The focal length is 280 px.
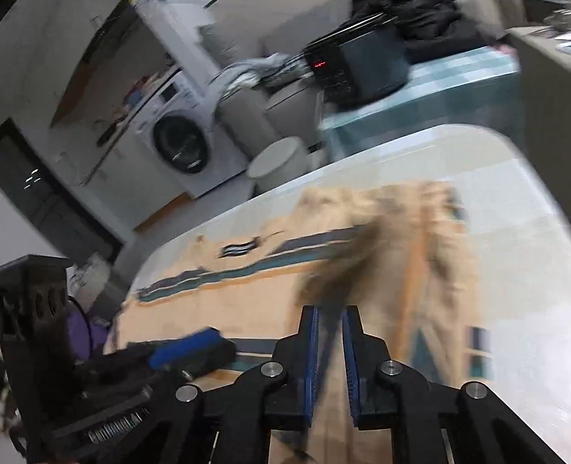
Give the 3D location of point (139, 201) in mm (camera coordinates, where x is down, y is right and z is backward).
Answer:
(-339, -1579, -2661)

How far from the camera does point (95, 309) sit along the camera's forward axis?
1437 millimetres

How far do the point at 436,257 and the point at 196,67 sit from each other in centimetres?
198.7

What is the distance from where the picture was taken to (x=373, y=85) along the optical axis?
27.14 inches

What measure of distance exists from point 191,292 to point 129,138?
2.35 meters

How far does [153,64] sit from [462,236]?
9.372 ft

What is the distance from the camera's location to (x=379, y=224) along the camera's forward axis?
24.7 cm

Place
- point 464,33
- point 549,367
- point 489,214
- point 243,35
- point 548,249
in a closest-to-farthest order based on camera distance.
point 549,367 < point 548,249 < point 489,214 < point 464,33 < point 243,35

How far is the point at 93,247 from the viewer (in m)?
2.58

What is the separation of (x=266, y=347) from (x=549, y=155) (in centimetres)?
62.8

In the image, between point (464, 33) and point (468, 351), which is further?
point (464, 33)

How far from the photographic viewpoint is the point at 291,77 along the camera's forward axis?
1.46 metres

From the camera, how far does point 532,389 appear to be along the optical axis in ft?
0.31

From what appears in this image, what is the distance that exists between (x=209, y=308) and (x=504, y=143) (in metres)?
0.41

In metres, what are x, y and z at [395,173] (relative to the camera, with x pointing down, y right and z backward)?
(-0.070, 0.126, -0.299)

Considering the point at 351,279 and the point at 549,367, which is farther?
the point at 351,279

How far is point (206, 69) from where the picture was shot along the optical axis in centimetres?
161.8

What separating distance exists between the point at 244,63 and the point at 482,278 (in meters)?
1.74

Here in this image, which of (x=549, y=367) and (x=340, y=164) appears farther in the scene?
(x=340, y=164)

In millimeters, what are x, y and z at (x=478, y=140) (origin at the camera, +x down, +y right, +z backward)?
(-112, 221, -253)

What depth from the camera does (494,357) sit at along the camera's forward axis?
124mm

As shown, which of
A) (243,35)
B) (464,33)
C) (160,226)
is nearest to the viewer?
(464,33)

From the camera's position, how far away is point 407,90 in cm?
65.7
